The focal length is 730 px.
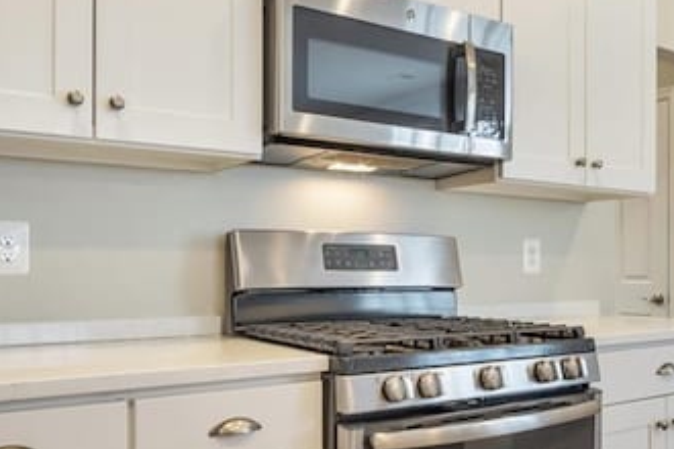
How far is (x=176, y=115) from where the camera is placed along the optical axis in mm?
1684

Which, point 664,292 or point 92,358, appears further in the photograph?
point 664,292

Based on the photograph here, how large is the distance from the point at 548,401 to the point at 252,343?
731 millimetres

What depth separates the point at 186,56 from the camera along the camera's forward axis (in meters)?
1.70

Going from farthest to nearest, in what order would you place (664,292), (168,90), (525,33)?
(664,292), (525,33), (168,90)

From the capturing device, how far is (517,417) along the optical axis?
1.63 metres

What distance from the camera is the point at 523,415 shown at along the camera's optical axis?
165 centimetres

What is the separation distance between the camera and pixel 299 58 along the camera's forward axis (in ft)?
5.84

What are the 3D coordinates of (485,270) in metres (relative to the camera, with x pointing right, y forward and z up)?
(0.52, 2.49, -0.16)

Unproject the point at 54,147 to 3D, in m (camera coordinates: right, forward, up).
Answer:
(-0.62, 1.71, 0.17)

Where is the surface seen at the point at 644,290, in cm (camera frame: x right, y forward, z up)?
(174, 395, -37)

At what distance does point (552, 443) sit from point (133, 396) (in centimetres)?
99

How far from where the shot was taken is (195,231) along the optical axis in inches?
78.4

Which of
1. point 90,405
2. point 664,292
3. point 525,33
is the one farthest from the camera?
point 664,292

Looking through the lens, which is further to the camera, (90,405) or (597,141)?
(597,141)

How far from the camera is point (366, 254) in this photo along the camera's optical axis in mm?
2174

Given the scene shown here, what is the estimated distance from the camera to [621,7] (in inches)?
95.0

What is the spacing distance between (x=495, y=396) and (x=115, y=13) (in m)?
1.18

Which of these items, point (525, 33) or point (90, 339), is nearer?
point (90, 339)

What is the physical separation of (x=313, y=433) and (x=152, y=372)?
356 millimetres

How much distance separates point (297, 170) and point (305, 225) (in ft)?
0.53

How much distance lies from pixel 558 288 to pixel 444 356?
1.26 meters

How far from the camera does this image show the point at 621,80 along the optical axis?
2403 mm
